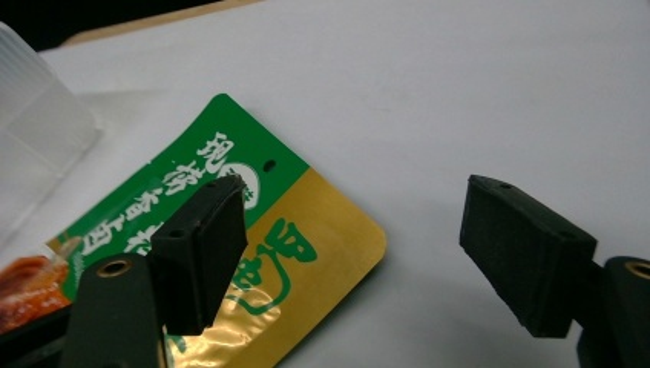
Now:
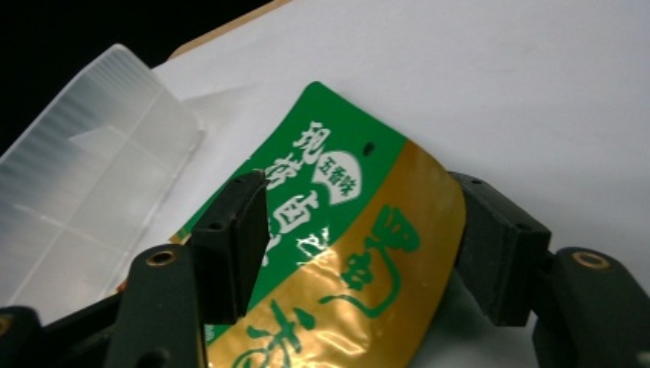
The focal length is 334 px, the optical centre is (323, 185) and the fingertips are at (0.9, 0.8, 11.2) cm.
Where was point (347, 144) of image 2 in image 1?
[249, 158]
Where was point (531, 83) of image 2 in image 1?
[402, 122]
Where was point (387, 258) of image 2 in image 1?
[278, 265]
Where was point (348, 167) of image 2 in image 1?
[248, 180]
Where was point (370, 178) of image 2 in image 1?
[267, 192]
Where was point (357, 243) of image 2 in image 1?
[249, 249]
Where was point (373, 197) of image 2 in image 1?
[269, 209]
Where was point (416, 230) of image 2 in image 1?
[311, 244]
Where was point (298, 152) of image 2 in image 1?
[201, 161]
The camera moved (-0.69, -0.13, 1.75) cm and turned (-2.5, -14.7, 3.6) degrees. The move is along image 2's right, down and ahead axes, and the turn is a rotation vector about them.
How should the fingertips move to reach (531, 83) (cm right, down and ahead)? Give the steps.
Match in image 1: (402, 122)
Lens distortion: small, but the point shifts too little to triangulate reliably
Estimated depth ~ 14.5 cm
Right of the camera = (x - centre x) * depth / focal length = (531 - 323) * 14.5 / 334 = 9.0 cm
Down from the camera = (y - centre y) * depth / focal length = (83 - 185) * 14.5 / 334 = -4.4 cm
Offset = (right, down, depth) - fingertips = (9.0, -4.4, 14.5) - (0.9, 0.8, 11.2) = (8.1, -5.2, 3.3) cm
Would closing now pinch that exact spot? no
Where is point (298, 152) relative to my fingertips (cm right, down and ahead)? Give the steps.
Match in image 1: (201, 161)
Lens distortion: small
Without the rotation = (201, 161) rotated by (2.5, 14.7, -3.6) degrees = (290, 153)
Shift in x = 290 - 298 = -8 px, too small to triangulate
Estimated depth ~ 19.2 cm
Right of the camera = (x - centre x) * depth / focal length = (298 - 323) * 19.2 / 334 = -1.4 cm
Down from the camera = (y - centre y) * depth / focal length = (152 - 185) * 19.2 / 334 = -1.9 cm
Offset = (right, down, depth) - fingertips = (-1.4, -1.9, 19.2) - (0.9, 0.8, 11.2) = (-2.3, -2.7, 8.0) cm
Would closing now pinch that exact spot? no
